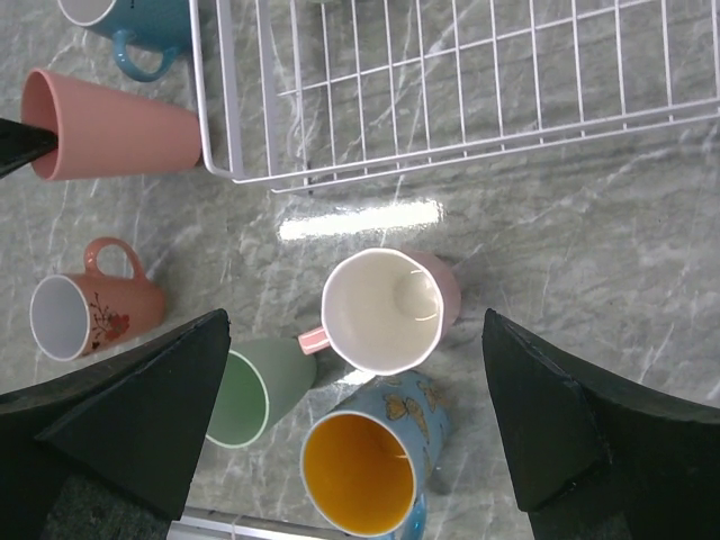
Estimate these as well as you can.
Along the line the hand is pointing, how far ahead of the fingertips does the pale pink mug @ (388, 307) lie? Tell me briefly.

About 0.143 m along the axis.

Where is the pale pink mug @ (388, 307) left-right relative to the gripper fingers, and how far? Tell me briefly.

0.022 m right, more or less.

